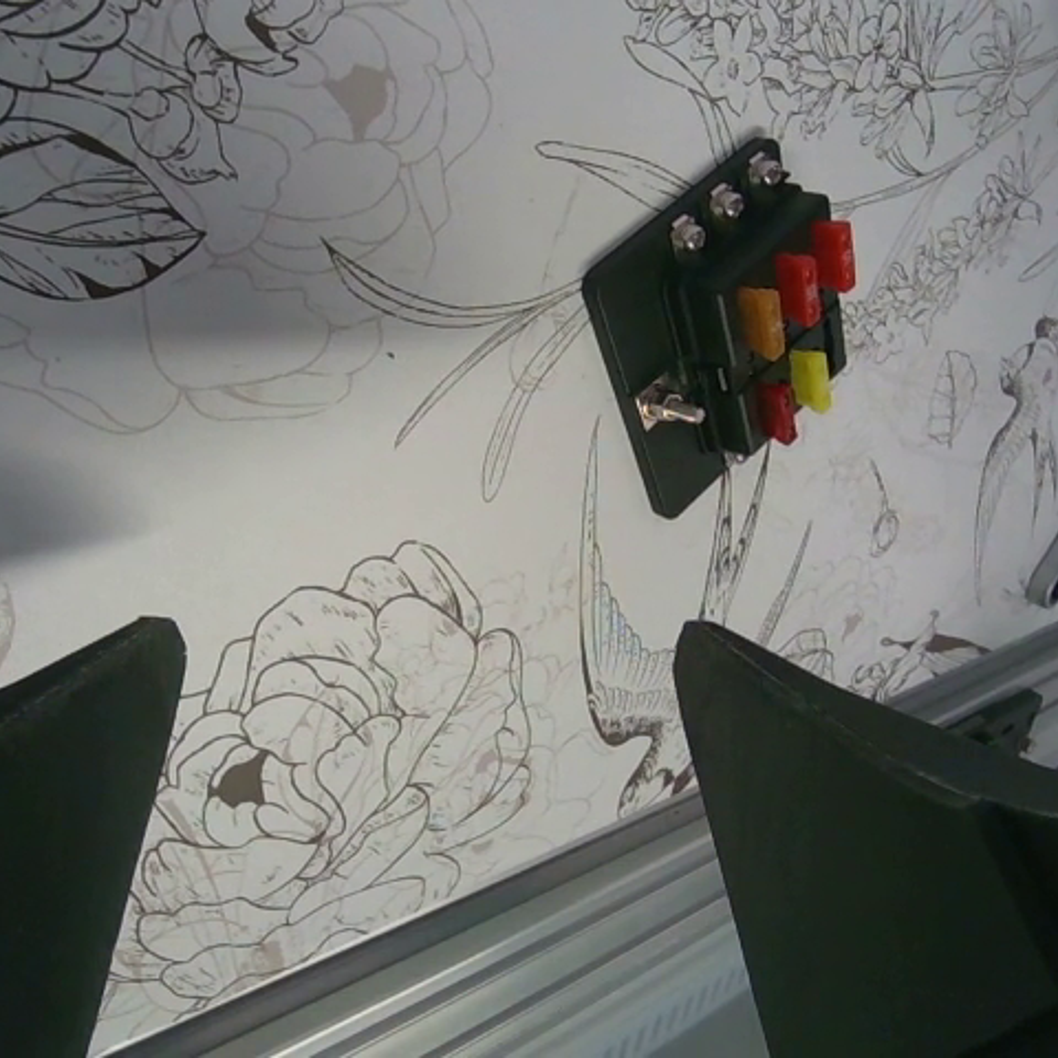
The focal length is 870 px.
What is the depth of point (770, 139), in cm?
22.6
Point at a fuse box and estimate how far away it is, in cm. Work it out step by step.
Location: (713, 307)
Edges: (621, 411), (849, 230)
Apparent size = √((849 − 621)² + (411 − 230)²) = 291 px
Actual size ≈ 7.2 cm
Depth = focal length × actual size ÷ apparent size = 870 × 7.2 ÷ 291 = 21.5 cm
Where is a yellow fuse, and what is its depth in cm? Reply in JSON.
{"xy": [807, 362], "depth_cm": 23.3}
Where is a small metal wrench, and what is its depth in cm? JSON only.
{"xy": [1052, 578], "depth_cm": 47.3}
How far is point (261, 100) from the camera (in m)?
0.153
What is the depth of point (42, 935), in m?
0.101
